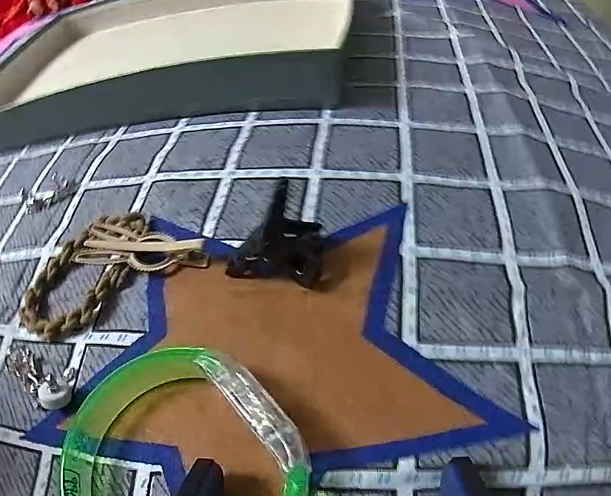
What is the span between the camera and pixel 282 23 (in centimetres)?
32.9

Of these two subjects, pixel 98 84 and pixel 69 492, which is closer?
pixel 69 492

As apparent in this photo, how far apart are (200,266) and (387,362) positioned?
0.079 metres

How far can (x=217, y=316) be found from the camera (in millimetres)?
155

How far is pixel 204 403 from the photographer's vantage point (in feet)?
0.439

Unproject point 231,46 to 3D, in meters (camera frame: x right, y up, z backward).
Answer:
(-0.053, 0.148, -0.304)

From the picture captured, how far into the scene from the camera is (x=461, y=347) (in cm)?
13.8

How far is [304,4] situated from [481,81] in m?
0.189

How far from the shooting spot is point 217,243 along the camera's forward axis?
0.178 m

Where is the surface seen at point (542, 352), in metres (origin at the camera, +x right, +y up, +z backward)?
(0.079, -0.032, -0.134)

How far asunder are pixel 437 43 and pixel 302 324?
0.245 m

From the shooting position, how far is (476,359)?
13.5 centimetres

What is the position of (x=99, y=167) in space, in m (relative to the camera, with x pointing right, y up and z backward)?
(-0.109, 0.048, -0.224)

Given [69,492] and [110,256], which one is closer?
[69,492]

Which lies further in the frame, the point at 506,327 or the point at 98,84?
the point at 98,84

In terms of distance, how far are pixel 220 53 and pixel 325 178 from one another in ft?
0.527

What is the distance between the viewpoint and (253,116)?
0.778 feet

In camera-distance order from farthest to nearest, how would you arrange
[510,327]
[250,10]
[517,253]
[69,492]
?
[250,10], [517,253], [510,327], [69,492]

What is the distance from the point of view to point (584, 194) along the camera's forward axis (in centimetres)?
18.5

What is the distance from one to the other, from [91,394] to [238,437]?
53 mm

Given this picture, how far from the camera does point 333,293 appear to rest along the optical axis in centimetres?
15.7

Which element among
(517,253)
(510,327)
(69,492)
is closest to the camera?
(69,492)
